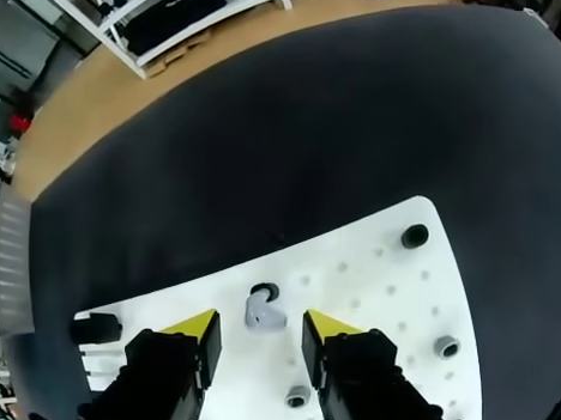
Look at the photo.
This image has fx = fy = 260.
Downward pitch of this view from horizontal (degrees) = 68
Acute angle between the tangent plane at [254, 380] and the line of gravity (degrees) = 90
